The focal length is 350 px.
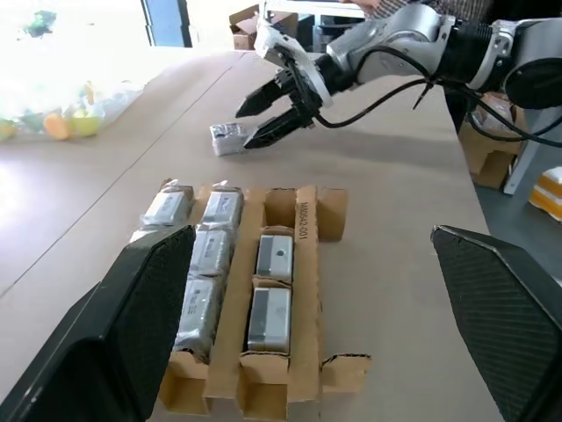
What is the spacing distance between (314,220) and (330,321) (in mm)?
76

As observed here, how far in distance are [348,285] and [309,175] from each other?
14.6cm

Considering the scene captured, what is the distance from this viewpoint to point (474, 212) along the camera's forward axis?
1.050 ft

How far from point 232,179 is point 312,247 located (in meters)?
0.15

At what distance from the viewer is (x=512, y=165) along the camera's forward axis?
141.3 cm

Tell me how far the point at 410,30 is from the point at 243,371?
13.01 inches

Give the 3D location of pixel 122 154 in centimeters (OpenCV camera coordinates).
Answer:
(-19.1, -7.1, 41.7)

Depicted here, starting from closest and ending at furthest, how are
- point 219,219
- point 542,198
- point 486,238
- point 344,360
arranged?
point 486,238 → point 344,360 → point 219,219 → point 542,198

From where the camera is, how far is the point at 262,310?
0.663 ft

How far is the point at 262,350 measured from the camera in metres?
0.19

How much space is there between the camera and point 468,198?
33.6 centimetres

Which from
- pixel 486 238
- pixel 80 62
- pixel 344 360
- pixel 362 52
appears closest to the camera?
pixel 486 238

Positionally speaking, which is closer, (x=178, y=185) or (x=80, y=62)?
(x=178, y=185)

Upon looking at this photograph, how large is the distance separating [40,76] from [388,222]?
47.0 cm

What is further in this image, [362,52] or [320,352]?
[362,52]

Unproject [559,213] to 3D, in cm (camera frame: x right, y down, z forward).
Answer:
(107.6, 0.2, 131.8)

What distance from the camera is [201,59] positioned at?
2.243 feet

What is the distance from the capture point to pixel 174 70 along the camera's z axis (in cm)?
63.8

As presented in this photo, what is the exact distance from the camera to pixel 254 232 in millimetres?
264

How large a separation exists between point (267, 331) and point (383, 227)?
6.31 inches

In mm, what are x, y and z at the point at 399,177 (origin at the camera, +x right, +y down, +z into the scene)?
(126, -38, 366)

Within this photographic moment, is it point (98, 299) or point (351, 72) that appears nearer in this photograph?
point (98, 299)

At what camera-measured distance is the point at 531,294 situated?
0.06 metres
